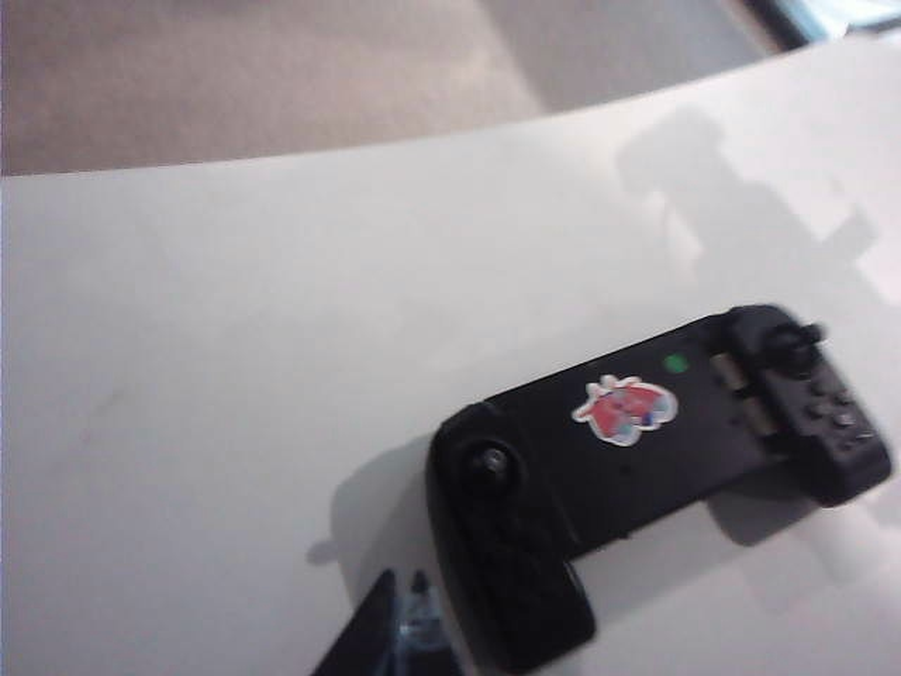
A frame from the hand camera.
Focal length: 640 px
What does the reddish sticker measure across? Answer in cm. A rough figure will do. around 4 cm
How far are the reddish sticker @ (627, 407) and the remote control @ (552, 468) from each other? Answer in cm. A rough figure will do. around 5 cm
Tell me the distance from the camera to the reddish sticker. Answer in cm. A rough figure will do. around 31 cm
